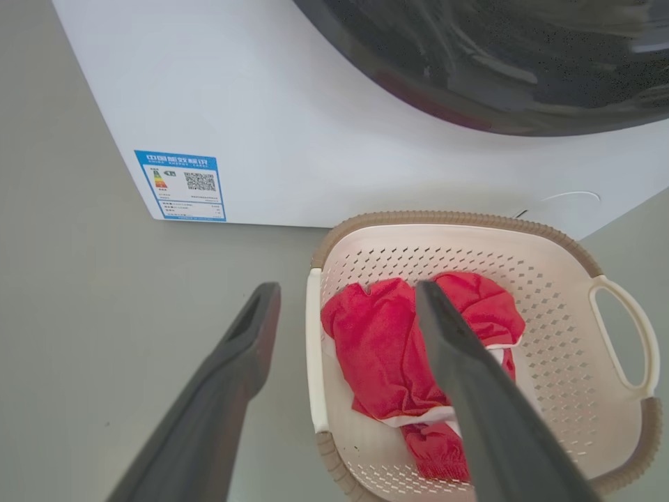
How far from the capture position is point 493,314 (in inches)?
14.17

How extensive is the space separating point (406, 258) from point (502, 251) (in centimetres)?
12.1

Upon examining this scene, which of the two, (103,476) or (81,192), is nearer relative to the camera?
(103,476)

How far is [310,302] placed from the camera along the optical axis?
0.291 m

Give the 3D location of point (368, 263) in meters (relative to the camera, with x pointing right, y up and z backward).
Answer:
(0.038, -0.015, -0.393)

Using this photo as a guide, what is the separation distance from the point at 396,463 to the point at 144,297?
32.8 centimetres

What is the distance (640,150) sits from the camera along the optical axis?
13.90 inches

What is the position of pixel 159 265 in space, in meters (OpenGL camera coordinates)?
(-0.207, -0.018, -0.412)

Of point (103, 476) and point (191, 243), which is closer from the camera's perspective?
point (103, 476)

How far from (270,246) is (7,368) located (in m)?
0.293

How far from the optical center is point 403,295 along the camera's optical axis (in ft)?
1.342

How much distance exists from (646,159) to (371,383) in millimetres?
403

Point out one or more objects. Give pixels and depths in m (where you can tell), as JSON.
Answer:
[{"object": "white washing machine", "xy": [341, 132]}, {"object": "qr code", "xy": [201, 182]}, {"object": "small stepped colour scale", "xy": [159, 183], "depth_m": 0.368}]

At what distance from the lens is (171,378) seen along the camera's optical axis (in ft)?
1.180

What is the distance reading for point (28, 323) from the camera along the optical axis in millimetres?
355

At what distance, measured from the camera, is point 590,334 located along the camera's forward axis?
1.131ft

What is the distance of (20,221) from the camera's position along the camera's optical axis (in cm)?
39.8
